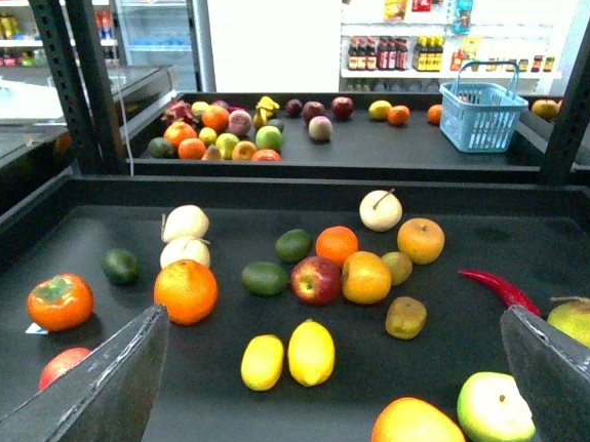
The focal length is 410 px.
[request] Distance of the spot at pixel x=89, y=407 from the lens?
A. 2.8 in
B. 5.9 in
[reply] A.
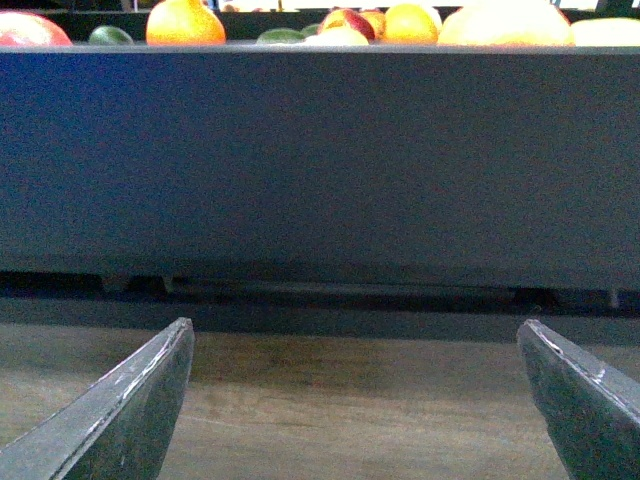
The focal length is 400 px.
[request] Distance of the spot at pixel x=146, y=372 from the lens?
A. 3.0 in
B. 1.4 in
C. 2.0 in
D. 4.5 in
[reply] A.
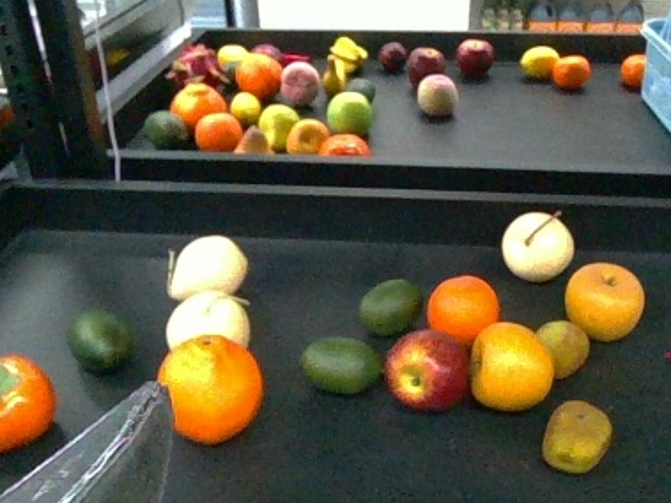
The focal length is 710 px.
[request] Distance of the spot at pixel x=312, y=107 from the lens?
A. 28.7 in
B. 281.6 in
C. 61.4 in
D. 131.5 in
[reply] C.
